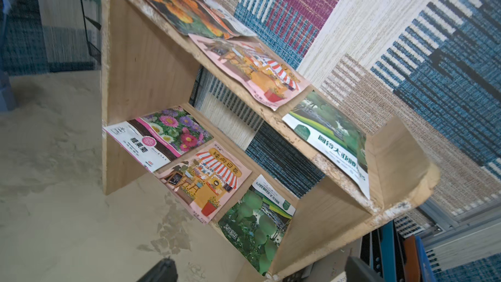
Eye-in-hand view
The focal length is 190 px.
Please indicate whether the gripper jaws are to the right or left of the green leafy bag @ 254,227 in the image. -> Right.
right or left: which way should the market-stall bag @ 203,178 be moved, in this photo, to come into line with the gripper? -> Right.
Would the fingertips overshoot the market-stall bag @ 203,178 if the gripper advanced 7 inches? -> No.
